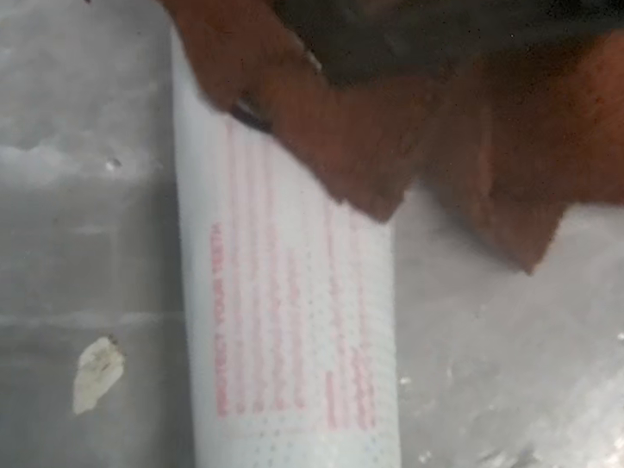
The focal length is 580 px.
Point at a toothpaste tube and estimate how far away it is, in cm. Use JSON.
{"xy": [287, 261], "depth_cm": 8.8}
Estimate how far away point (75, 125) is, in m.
0.12
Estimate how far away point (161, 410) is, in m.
0.11
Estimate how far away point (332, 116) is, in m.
0.10
